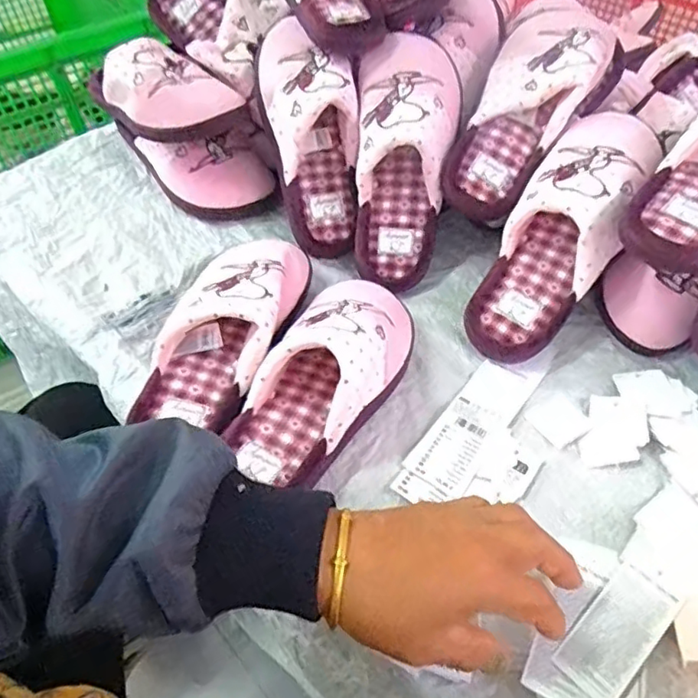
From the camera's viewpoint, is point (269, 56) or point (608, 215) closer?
point (608, 215)

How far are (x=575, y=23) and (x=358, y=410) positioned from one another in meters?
0.416

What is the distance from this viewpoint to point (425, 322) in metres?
0.557

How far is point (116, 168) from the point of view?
678mm

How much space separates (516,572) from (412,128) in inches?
14.77

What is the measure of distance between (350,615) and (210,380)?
0.769 feet

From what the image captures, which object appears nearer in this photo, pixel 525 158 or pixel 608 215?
pixel 608 215

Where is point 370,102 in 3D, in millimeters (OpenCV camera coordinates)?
(20, -231, 561)

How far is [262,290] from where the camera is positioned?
48.4 cm

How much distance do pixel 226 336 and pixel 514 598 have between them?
303 millimetres

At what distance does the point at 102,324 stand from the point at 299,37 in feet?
1.079

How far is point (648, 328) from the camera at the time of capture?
520mm

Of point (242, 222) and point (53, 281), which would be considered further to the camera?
point (242, 222)

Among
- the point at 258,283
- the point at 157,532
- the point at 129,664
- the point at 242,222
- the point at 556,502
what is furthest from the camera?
the point at 129,664

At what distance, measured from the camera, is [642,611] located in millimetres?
363

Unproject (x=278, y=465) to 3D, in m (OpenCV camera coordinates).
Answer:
(-0.051, 0.084, 0.428)

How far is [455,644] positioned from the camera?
31.3cm

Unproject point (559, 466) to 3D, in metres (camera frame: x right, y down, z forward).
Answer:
(0.164, 0.091, 0.465)

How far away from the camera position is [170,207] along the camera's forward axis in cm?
65.2

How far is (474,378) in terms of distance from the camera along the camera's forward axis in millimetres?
515

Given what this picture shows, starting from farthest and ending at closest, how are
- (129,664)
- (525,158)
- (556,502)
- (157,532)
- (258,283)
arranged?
1. (129,664)
2. (525,158)
3. (258,283)
4. (556,502)
5. (157,532)

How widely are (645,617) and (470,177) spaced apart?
377 mm

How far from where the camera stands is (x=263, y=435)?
0.443m
